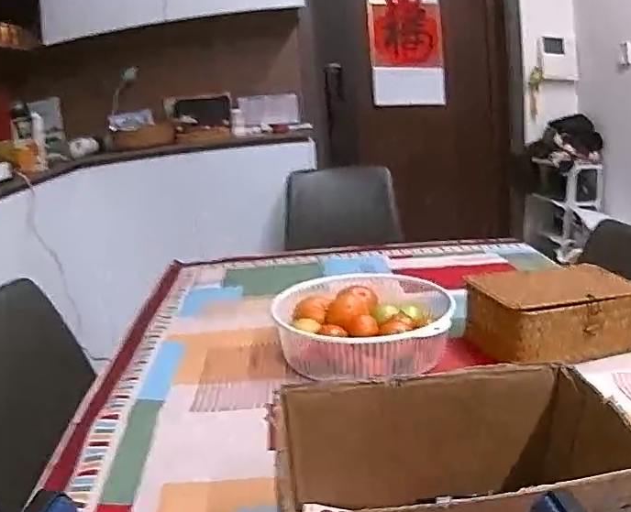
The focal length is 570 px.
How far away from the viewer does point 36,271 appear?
1574mm

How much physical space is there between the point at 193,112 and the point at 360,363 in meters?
1.845

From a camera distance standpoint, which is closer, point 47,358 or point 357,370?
point 357,370

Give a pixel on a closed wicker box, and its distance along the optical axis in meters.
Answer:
(556, 310), 0.695 meters

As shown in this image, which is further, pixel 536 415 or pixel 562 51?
pixel 562 51

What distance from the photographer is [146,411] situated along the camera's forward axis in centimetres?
66.6

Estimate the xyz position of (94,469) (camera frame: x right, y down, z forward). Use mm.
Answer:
(-243, 228, 550)

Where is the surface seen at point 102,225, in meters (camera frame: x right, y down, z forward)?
(-0.845, -0.137, 2.141)

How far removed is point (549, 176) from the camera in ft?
7.696

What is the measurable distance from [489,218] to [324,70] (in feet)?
3.561

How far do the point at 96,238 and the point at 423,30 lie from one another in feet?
5.671

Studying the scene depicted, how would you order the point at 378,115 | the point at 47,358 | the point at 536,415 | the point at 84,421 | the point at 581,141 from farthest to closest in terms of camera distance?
the point at 378,115 → the point at 581,141 → the point at 47,358 → the point at 84,421 → the point at 536,415

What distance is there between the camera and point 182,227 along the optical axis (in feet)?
7.119

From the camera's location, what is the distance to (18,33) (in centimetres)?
196.8

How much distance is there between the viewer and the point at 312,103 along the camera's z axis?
2344 mm

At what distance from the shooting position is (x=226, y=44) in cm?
227.5

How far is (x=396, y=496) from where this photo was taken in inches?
17.41

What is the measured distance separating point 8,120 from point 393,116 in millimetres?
1763
